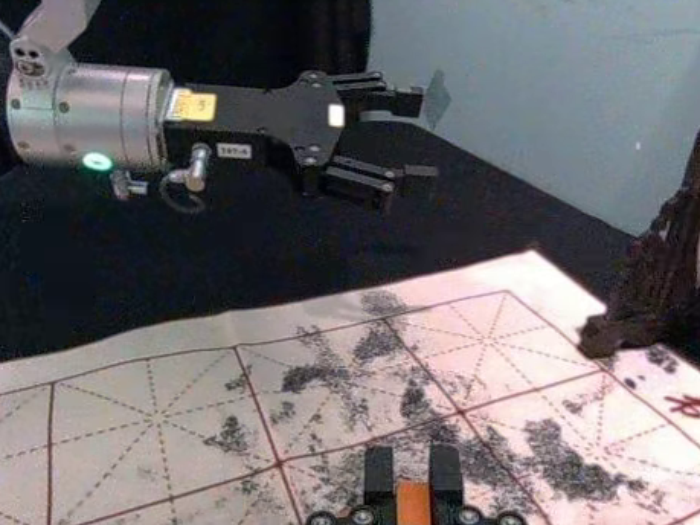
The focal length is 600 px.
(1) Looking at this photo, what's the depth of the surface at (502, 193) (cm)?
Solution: About 60.0cm
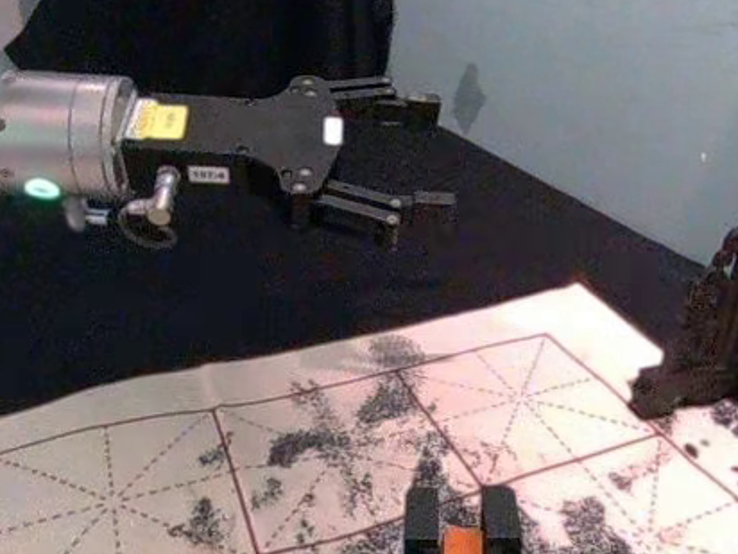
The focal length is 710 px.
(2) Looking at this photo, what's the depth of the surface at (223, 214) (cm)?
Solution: About 59.1cm
